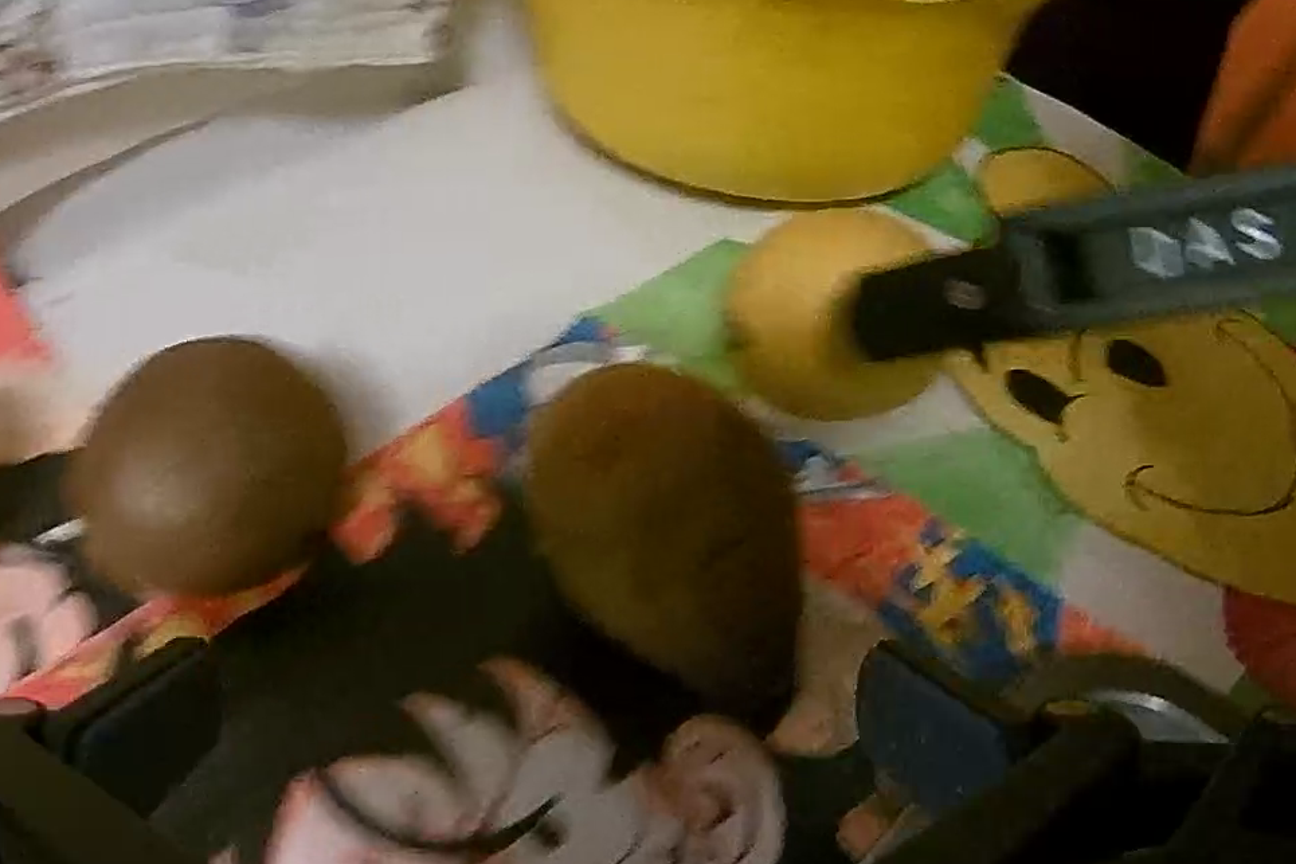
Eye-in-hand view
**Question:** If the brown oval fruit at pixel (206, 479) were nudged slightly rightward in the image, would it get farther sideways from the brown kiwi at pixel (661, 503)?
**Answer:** No

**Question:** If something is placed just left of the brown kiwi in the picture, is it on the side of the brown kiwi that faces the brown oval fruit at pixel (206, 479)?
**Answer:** Yes

